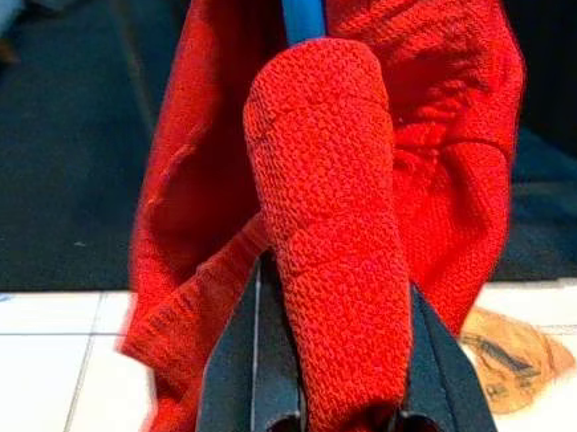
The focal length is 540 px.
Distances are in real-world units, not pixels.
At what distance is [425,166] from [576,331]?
0.974 m

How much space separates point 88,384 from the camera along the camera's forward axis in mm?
886

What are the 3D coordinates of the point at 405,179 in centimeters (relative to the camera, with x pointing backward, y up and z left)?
(-11.9, 0.8, -2.6)

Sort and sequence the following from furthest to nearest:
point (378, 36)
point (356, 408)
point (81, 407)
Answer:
point (81, 407) → point (378, 36) → point (356, 408)

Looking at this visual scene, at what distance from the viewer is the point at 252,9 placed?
0.116 m

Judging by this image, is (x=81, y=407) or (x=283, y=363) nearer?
(x=283, y=363)

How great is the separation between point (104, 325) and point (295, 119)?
94.6cm

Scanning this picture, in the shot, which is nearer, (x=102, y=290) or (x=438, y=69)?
(x=438, y=69)

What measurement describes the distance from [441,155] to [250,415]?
0.076 meters

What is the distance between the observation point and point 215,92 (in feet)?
0.421

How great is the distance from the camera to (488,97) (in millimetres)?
118

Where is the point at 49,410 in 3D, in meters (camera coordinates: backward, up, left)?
(-0.862, -0.307, 0.379)

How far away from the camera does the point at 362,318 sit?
70 mm

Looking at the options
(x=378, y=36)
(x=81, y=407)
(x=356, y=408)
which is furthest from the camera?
(x=81, y=407)

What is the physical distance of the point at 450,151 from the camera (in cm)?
11.8

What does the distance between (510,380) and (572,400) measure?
9.8cm

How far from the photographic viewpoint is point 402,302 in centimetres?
7.3

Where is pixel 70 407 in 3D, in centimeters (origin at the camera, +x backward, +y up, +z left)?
(-86.4, -30.3, 34.6)

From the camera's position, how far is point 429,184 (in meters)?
0.120

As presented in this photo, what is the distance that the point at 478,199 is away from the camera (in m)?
0.116

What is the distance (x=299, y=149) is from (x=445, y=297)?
5.4 cm

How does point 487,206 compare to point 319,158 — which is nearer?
point 319,158

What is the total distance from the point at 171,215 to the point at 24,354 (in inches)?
35.65
